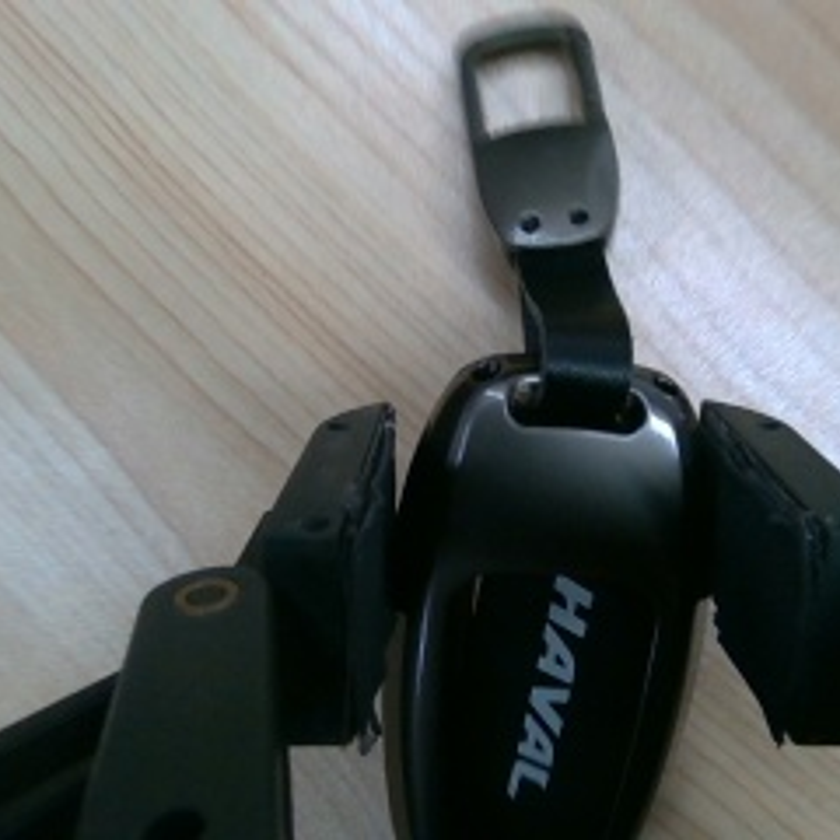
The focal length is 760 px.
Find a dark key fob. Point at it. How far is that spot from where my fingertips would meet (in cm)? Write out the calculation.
Where the fingertips would meet: pixel (542, 463), depth ≈ 11.2 cm
Dark key fob: pixel (547, 586), depth ≈ 8.7 cm
Forward = object depth - fingertip depth = 8.7 - 11.2 = -2.5 cm
Right of the fingertips ≈ -0.1 cm
Down from the fingertips ≈ 1.3 cm
Distance = sqrt(forward^2 + right^2 + down^2) = sqrt((-2.5)^2 + (-0.1)^2 + 1.3^2) = 2.8 cm
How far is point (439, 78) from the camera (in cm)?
12.6
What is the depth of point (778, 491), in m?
0.08
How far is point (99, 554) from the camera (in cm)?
12.8
